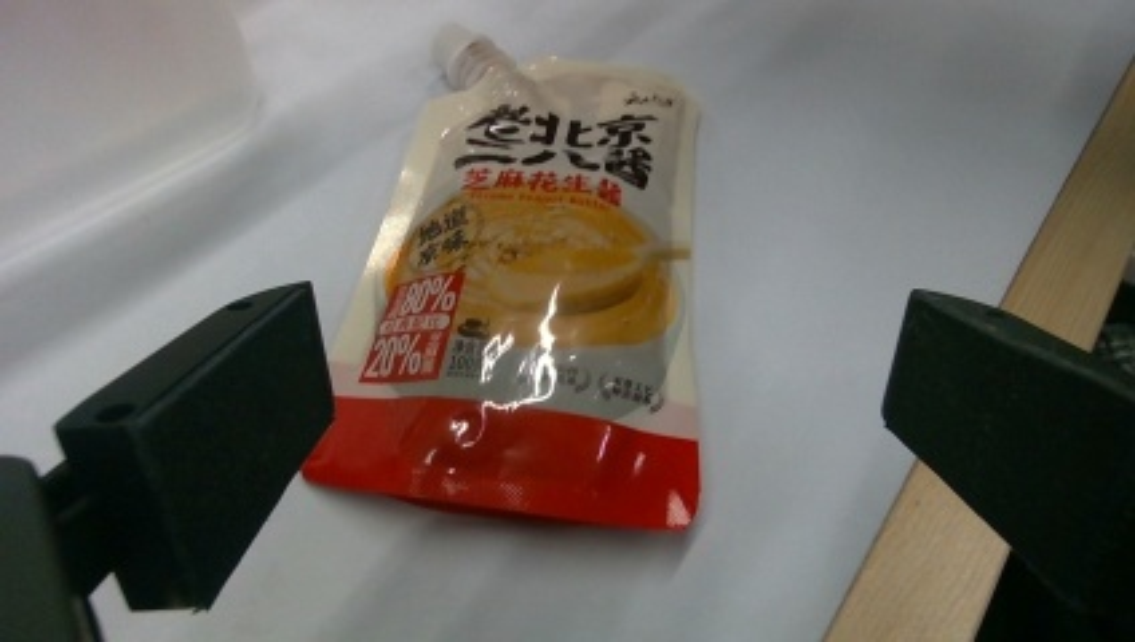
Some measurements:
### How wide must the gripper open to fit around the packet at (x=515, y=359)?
8.9 cm.

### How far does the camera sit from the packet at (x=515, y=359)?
13.3 cm.

